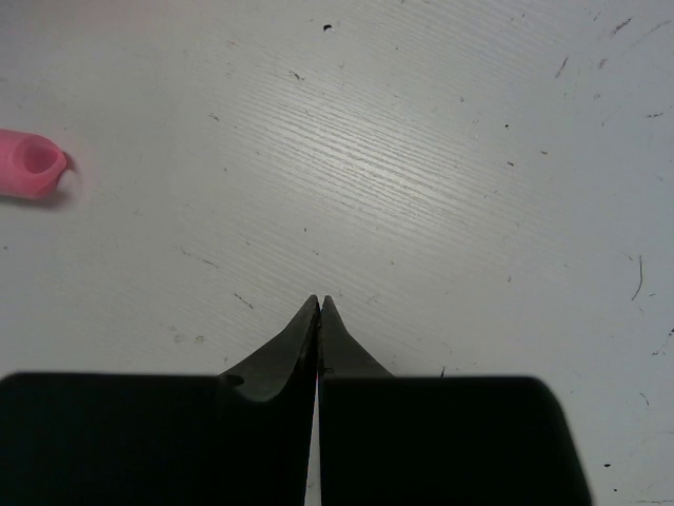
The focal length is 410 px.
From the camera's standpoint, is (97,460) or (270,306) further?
(270,306)

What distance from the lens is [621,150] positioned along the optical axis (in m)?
0.26

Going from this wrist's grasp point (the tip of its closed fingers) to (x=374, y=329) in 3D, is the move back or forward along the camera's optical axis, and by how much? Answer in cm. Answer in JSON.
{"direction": "forward", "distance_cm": 12.0}

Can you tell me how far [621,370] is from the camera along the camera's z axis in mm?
257

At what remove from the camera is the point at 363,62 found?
27.0 centimetres

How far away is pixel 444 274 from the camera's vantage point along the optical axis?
266 millimetres

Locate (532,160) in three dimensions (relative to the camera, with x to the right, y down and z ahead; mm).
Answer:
(124, -63, 261)

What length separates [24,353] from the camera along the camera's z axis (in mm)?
290

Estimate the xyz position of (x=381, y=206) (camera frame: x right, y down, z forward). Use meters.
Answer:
(0.029, -0.035, 0.269)

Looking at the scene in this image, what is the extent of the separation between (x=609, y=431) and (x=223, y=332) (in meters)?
0.26

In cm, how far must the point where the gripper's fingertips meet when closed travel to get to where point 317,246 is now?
12.6

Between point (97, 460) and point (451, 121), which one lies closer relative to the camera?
point (97, 460)

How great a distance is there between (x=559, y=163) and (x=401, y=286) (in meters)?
0.13

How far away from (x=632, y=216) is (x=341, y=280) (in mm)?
188

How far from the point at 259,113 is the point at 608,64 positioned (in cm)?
22.5

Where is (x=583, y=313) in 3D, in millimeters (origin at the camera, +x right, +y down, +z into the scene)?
(156, 34, 259)

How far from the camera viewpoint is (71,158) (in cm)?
28.7

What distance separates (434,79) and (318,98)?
76 millimetres

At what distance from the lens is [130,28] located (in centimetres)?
28.3

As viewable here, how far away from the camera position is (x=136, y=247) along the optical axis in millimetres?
283

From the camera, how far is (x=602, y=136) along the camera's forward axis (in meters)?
0.26

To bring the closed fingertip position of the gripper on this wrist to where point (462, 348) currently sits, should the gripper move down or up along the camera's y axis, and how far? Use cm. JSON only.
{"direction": "down", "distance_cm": 4.1}

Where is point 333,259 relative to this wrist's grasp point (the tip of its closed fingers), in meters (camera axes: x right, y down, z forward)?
(0.004, -0.016, 0.122)

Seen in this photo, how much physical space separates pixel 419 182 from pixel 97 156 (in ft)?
0.73
